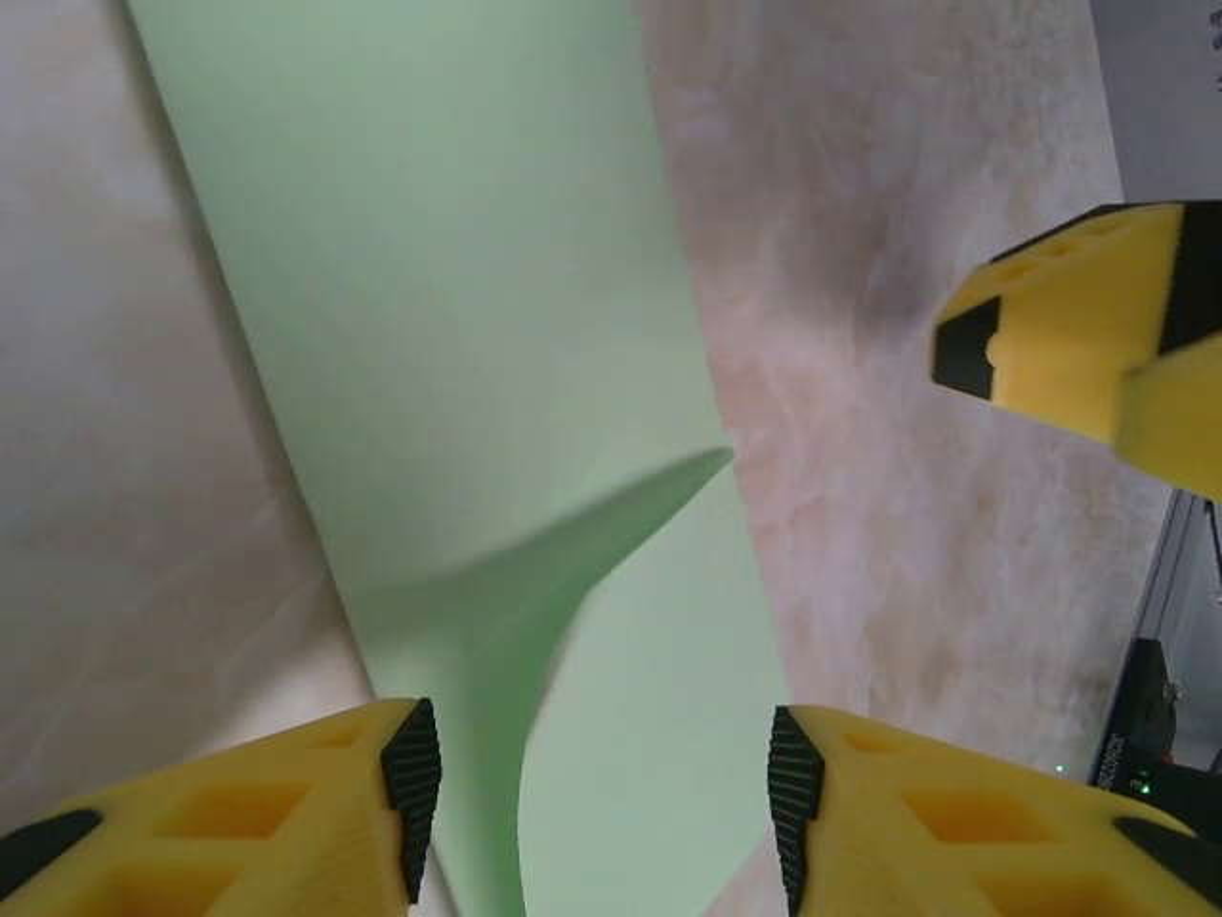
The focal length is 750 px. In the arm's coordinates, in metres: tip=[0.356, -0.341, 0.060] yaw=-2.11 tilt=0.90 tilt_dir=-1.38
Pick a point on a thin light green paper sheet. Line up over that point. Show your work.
Thin light green paper sheet: at (430, 182)
Spot straight below the gripper: (435, 690)
Offset right in the image ≈ -0.006 m
Offset up in the image ≈ 0.084 m
Image right, in the arm's axes = (cos(yaw), sin(yaw)) = (cos(-2.11), sin(-2.11)) = (-0.513, -0.858)
Image up, in the arm's axes = (-sin(yaw), cos(yaw)) = (0.858, -0.513)
Move = offset right * image right + offset up * image up = -0.006 * (-0.513, -0.858) + 0.084 * (0.858, -0.513) = (0.075, -0.038) m
New position = tip + move = (0.356, -0.341) + (0.075, -0.038) = (0.431, -0.379) m
Distance to move = sqrt(0.075^2 + (-0.038)^2) = 0.084 m
Lined up before moving (within 0.02 m)? 0.084 >= 0.02, so no
